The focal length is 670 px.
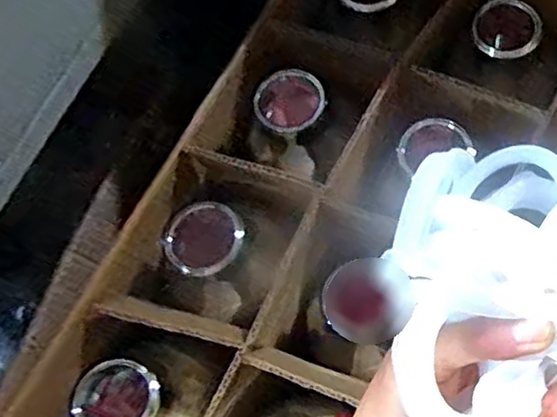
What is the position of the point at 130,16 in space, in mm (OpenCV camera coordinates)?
(-101, -143, 577)

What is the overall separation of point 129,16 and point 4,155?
13.7 centimetres

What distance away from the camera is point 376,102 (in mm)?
466

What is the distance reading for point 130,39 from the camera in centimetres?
58.4

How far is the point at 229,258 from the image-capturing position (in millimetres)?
464

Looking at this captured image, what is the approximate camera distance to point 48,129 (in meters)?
0.563

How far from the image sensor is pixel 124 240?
1.588 ft

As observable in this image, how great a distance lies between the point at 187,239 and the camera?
0.511 metres

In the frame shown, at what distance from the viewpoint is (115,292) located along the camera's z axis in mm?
486

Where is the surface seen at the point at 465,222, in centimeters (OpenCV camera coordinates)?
(7.4, 0.5, 25.6)

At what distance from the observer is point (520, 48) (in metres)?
0.473

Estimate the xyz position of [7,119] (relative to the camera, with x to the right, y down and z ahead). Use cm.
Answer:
(-17.0, -5.6, 53.0)

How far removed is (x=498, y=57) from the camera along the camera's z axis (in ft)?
1.571

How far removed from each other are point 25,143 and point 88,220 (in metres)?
0.089
